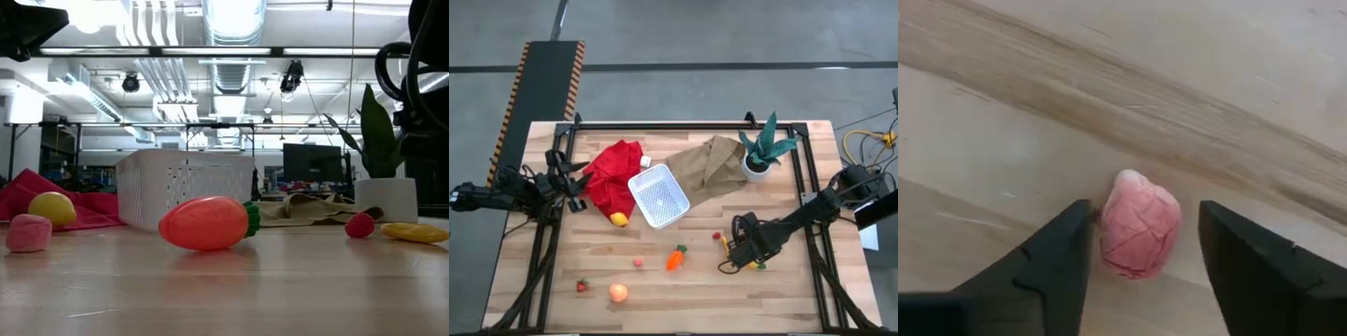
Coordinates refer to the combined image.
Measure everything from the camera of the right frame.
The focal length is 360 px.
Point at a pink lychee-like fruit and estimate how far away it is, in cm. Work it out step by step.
Pixel: (1140, 237)
Edges: (1118, 274), (1155, 185)
Apparent size = √((1155 - 1118)² + (274 - 185)²) = 96 px
True size ≈ 2.7 cm
Distance = focal length × true size / apparent size = 360 × 2.7 / 96 = 10.1 cm
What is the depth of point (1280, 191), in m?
0.120
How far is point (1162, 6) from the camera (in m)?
0.109
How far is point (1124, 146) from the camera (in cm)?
11.2
